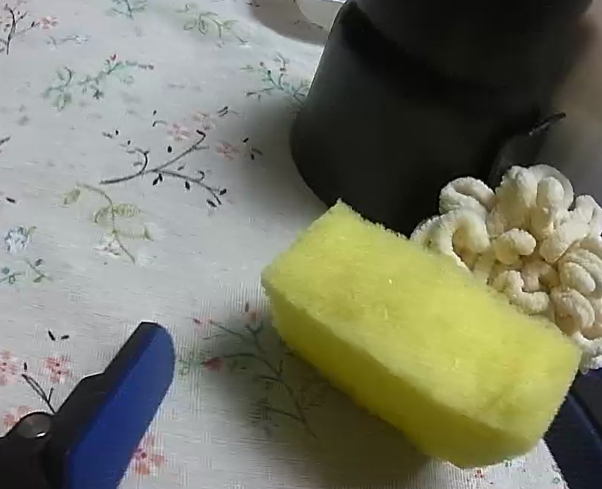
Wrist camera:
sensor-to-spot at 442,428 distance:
9.2 cm.
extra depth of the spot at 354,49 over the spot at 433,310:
4.1 cm.
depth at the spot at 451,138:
12.9 cm.
